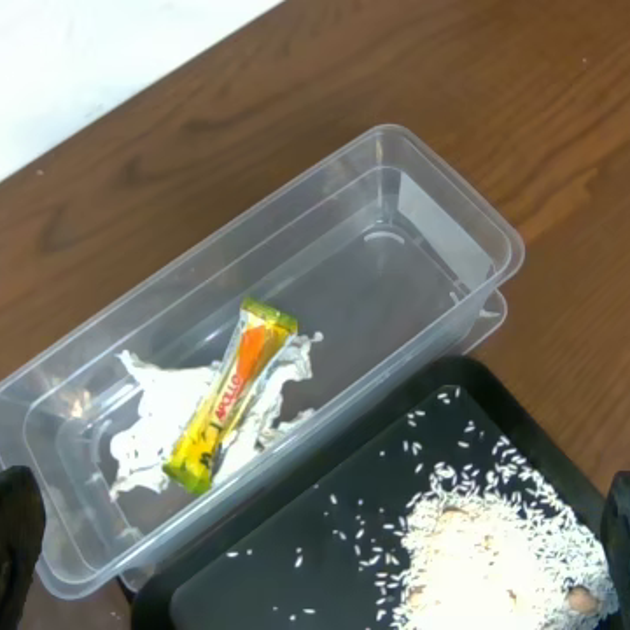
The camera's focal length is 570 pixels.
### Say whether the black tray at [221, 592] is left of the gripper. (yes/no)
yes

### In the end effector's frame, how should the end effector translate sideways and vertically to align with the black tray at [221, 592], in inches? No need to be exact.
left by 2, down by 10

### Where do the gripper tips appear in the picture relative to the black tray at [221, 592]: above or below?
above

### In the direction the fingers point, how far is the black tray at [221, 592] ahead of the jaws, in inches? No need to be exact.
7

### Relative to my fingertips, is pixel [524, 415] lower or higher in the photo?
higher

